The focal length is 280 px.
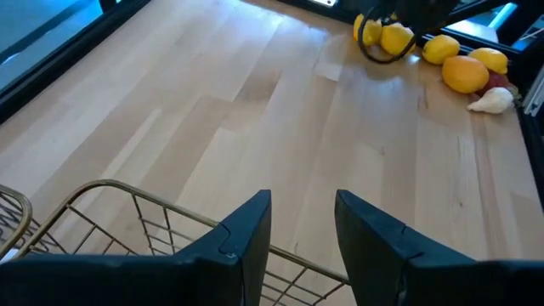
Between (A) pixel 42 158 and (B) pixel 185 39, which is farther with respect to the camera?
(B) pixel 185 39

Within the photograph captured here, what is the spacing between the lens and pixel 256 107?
0.419 metres

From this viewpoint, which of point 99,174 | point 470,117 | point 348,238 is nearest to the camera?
point 348,238

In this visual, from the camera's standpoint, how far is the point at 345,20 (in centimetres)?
58.1

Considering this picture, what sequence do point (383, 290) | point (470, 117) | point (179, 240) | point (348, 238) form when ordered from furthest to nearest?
1. point (470, 117)
2. point (179, 240)
3. point (348, 238)
4. point (383, 290)

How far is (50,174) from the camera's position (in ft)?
1.044

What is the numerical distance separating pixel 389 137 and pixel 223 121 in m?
0.253

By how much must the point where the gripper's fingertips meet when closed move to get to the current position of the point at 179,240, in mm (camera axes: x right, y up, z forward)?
(-114, -74, 192)

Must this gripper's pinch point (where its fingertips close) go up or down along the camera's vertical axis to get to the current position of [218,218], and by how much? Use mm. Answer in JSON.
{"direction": "down", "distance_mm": 53}

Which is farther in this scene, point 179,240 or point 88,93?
point 88,93

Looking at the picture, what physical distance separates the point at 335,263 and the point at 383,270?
267mm

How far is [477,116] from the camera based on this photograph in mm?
482

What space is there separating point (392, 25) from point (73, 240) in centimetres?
58.3

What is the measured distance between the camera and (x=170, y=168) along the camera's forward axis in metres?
0.345

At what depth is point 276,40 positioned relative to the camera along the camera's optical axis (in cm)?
51.8

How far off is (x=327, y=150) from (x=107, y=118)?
1.005ft

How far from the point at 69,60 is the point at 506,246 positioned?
659 mm

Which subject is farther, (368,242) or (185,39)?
(185,39)

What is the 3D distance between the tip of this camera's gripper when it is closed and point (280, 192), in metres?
0.241

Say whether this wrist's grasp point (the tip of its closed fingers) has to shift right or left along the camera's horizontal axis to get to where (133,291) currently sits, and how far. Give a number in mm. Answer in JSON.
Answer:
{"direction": "left", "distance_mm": 29}

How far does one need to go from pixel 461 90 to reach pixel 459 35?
6.71 inches

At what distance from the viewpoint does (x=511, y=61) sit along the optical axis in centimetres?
55.8

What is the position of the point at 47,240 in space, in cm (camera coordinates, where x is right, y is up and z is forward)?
(-23.5, -8.8, 28.2)

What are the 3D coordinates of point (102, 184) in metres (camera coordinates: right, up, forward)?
(-0.124, -0.020, 0.198)

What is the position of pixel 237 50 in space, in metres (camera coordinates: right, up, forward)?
(-0.065, 0.186, 0.484)

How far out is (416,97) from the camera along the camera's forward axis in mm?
486

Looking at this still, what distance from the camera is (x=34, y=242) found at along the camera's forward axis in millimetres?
173
